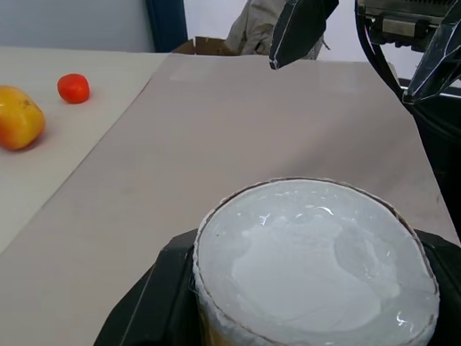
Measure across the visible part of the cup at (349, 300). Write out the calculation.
Actual size ~ 4.5 cm
Edge pixels: (197, 302), (439, 299)
Apparent size = sqrt((439 - 197)**2 + (302 - 299)**2) = 242 px
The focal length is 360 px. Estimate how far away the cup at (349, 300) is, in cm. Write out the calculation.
Distance from the camera = focal length * actual size / apparent size = 360 * 4.5 / 242 = 6.7 cm
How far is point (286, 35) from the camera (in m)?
0.151
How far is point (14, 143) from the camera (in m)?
0.396
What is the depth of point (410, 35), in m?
0.174
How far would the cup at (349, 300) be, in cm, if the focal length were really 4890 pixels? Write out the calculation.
Distance from the camera = focal length * actual size / apparent size = 4890 * 4.5 / 242 = 90.9 cm
